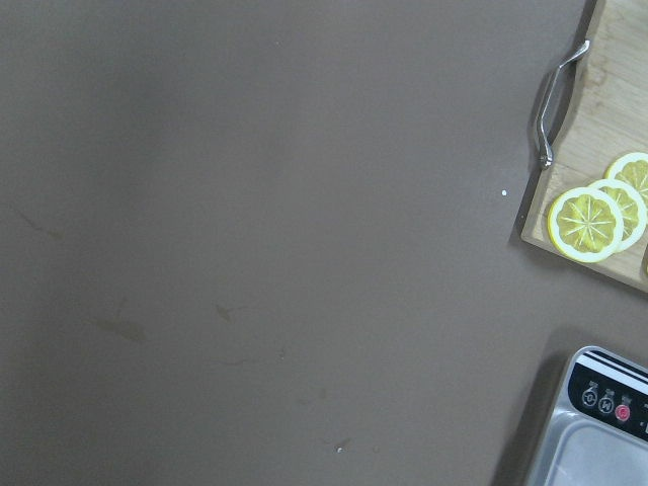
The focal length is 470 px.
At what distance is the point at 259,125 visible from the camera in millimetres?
361

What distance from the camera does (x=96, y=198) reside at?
0.342 metres

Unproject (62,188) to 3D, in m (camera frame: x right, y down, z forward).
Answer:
(-0.189, -0.041, 0.339)

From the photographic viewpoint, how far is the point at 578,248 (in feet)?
1.180

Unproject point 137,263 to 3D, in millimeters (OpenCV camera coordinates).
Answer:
(-136, 13, 341)

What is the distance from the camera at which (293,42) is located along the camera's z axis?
1.215ft

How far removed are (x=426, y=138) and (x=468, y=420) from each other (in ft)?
0.731

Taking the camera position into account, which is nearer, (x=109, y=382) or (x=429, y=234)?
(x=109, y=382)

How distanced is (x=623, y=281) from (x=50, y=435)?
0.447 meters

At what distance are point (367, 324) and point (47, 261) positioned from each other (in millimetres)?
235

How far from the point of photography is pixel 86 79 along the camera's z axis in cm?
34.8

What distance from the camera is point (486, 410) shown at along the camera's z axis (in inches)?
14.31

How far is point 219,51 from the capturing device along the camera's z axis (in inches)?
14.27

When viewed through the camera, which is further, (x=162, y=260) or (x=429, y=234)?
(x=429, y=234)

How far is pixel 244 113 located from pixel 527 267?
0.833ft

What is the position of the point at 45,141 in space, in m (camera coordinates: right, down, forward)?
(-0.203, -0.076, 0.341)

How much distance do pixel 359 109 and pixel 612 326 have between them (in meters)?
0.270

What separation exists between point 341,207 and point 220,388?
16.1 cm

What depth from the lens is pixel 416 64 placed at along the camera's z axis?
382 millimetres

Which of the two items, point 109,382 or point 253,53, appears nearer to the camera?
point 109,382

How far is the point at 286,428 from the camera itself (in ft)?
1.128
